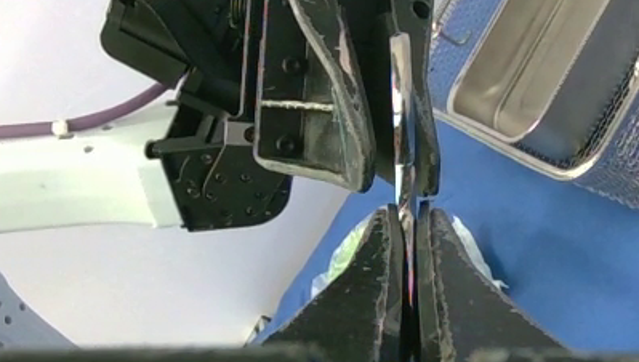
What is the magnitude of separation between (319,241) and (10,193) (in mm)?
557

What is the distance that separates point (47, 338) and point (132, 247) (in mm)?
370

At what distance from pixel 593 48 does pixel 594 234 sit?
0.385 ft

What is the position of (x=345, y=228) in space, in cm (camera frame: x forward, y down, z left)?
(84.0, 5.6, -3.4)

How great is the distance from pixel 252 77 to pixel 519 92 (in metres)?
0.34

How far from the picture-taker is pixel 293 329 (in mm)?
85

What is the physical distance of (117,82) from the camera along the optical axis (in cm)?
84.5

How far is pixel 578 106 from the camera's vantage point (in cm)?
42.7

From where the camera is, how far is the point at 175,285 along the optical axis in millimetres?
926

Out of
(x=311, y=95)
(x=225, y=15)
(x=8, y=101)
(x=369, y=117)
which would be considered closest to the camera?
(x=369, y=117)

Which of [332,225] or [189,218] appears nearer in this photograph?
[189,218]

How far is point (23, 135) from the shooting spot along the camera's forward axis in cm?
41.2

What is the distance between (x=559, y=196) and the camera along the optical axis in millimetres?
450

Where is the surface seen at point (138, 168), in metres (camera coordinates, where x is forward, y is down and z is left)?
(0.379, -0.007, 0.093)

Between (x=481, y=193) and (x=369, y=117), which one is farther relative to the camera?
(x=481, y=193)

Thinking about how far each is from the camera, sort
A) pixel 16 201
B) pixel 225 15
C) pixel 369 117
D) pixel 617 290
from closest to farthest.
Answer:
1. pixel 369 117
2. pixel 225 15
3. pixel 617 290
4. pixel 16 201

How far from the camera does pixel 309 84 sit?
0.25m

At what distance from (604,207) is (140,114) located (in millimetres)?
278

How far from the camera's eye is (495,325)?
82mm

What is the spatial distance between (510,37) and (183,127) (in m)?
0.31

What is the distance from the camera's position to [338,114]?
0.23 metres

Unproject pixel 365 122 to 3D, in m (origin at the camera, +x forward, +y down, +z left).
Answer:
(0.208, -0.018, -0.015)

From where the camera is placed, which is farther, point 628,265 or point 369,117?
point 628,265
